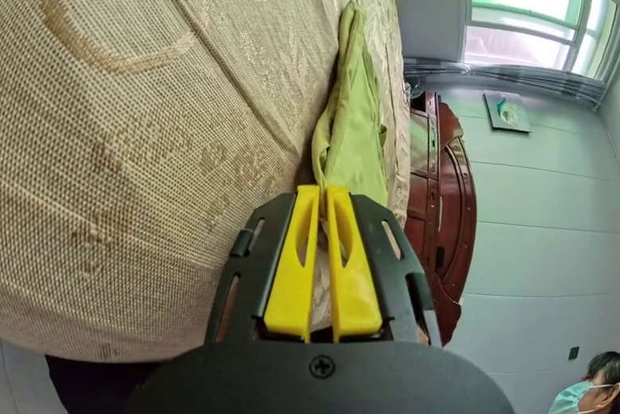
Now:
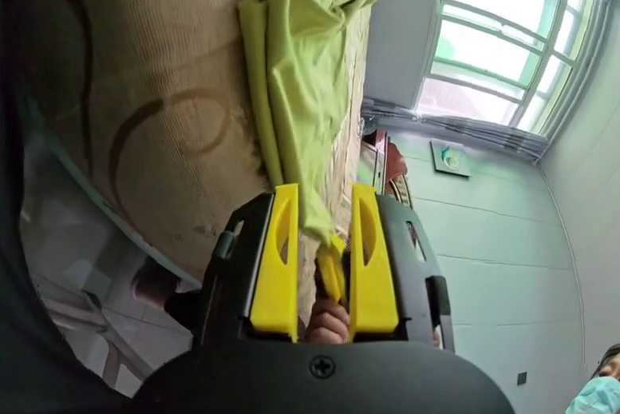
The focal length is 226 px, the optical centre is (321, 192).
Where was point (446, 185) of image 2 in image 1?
[505, 144]
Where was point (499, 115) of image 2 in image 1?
[552, 58]
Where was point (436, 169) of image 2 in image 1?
[493, 127]
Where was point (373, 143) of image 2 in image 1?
[422, 107]
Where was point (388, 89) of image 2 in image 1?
[430, 45]
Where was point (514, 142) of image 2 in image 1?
[571, 88]
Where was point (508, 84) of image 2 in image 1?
[556, 24]
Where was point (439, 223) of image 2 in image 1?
[499, 189]
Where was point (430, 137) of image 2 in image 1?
[483, 90]
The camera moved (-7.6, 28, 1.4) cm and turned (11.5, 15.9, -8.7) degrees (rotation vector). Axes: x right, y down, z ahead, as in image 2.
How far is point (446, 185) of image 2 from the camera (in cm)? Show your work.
In image 1: (505, 144)
Lens distortion: too large to triangulate
Estimated depth ≈ 251.7 cm
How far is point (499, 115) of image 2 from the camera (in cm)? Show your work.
In image 1: (552, 58)
Lens distortion: too large to triangulate
Estimated depth ≈ 261.3 cm
